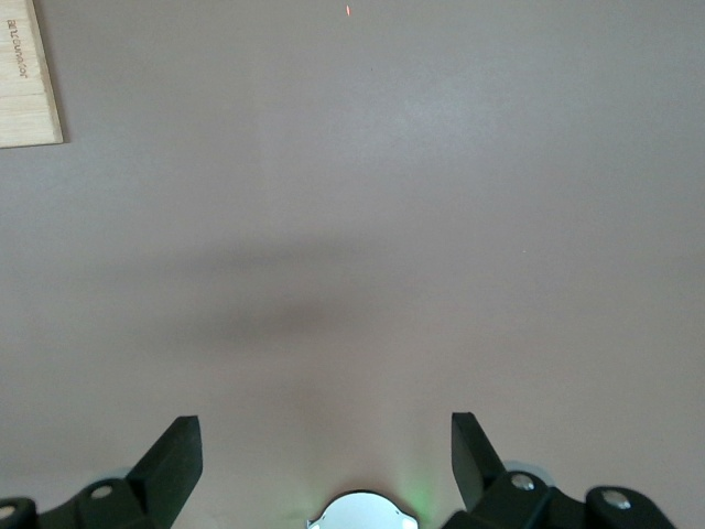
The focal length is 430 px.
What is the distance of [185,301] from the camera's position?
648mm

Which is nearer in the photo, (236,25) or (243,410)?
(236,25)

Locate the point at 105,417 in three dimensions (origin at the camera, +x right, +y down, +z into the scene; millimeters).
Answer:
(-410, 248, 693)

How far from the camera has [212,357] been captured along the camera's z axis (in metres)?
0.668

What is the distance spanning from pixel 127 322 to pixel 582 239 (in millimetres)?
698

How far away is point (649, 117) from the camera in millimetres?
583

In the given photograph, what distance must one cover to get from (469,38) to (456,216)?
238 millimetres

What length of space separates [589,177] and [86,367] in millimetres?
818

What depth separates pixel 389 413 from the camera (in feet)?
2.250

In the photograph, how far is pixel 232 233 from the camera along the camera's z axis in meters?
0.625

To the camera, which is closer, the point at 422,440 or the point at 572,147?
the point at 572,147

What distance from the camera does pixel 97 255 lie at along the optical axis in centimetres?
63.4

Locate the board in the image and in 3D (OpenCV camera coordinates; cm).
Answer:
[28, 77], at (-43.8, -25.2, 56.5)

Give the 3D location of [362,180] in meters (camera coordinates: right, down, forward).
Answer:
(0.011, -0.122, 0.606)

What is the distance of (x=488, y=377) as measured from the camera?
2.198 feet

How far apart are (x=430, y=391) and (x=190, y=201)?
0.467 m

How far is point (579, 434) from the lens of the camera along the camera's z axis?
2.261ft
